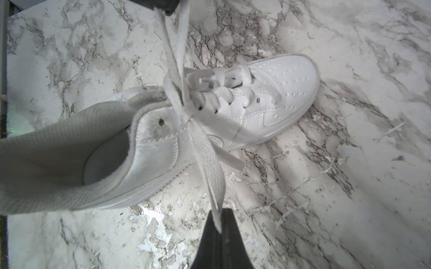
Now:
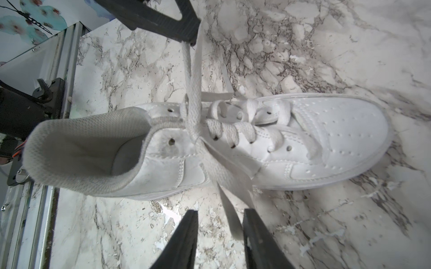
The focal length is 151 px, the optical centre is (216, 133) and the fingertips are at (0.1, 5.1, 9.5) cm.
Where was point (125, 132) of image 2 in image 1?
[93, 136]
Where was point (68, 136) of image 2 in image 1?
[23, 156]
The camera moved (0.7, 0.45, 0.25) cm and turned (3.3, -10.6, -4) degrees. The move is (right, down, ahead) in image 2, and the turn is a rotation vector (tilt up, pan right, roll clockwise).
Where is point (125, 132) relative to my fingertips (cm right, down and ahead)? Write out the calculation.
In image 1: (93, 136)
Lens distortion: small
Corrected for the turn = (93, 136) rotated by (-3.3, 10.6, 4) degrees = (133, 137)
Shift in x = 133 - 125 = 8 px, too small to triangulate
Depth by eye ~ 14.1 cm
Right of the camera = (x - centre x) * depth / focal length = (125 - 216) * 14.1 / 151 = -8.5 cm
Down from the camera = (y - centre y) * depth / focal length = (132 - 133) * 14.1 / 151 = -0.1 cm
Offset = (right, down, depth) - fingertips = (-8.5, -0.1, 14.1) - (0.1, 5.1, 9.5) = (-8.6, -5.2, 4.6) cm
Would closing now pinch that exact spot? no
